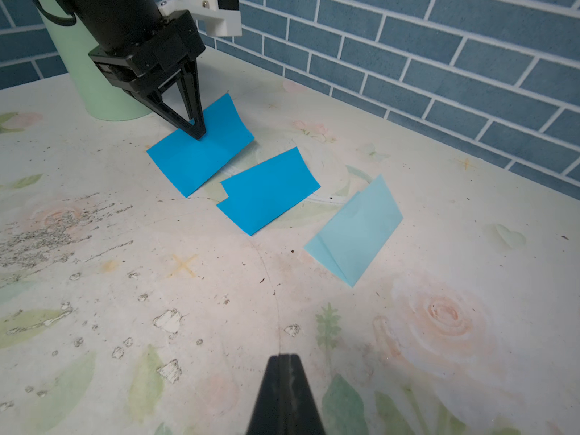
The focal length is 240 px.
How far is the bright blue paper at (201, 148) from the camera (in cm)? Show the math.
True size ~ 11.0 cm
Endpoints: (165, 175), (240, 120)
Size in the image = sqrt((240 - 165)**2 + (175 - 120)**2) = 93 px
Depth = focal length * true size / size in the image = 240 * 11.0 / 93 = 28.4 cm
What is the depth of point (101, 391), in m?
0.167
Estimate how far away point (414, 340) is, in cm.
20.9
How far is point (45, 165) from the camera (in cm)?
29.2
